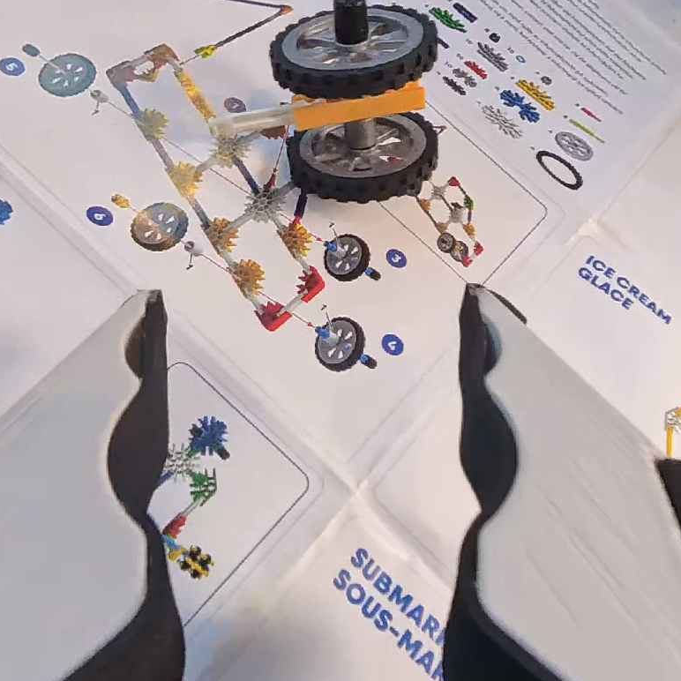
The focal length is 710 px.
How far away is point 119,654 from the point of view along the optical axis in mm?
66

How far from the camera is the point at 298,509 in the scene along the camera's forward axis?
0.17m

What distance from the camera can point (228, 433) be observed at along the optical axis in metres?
0.17

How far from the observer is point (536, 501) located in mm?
84

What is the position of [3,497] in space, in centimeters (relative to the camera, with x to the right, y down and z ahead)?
(-4.1, 1.9, 8.3)

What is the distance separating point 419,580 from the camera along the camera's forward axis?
171mm

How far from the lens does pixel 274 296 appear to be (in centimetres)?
19.7

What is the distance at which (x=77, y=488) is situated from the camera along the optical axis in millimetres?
85

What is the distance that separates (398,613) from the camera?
0.17 m

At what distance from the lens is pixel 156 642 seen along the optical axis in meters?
0.07
